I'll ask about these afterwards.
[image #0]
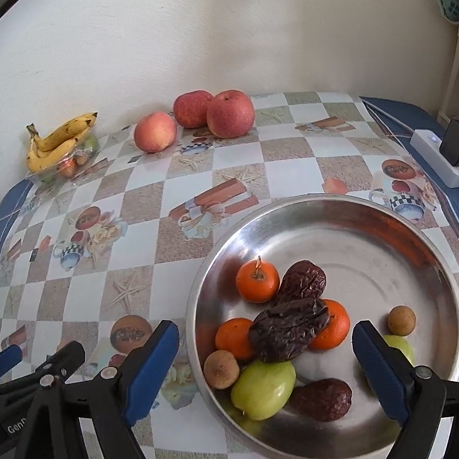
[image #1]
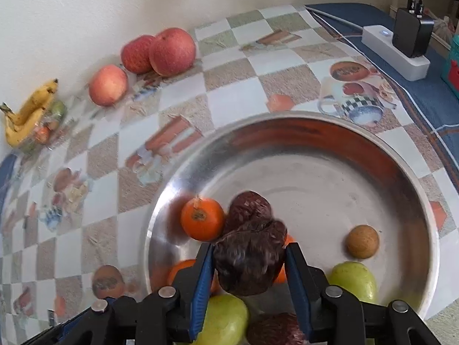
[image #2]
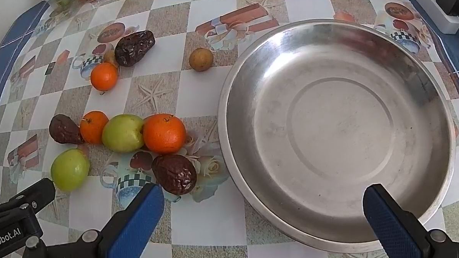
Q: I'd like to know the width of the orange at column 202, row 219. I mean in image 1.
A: 3.6cm, roughly.
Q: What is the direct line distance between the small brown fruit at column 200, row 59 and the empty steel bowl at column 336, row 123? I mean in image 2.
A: The distance is about 15.1cm.
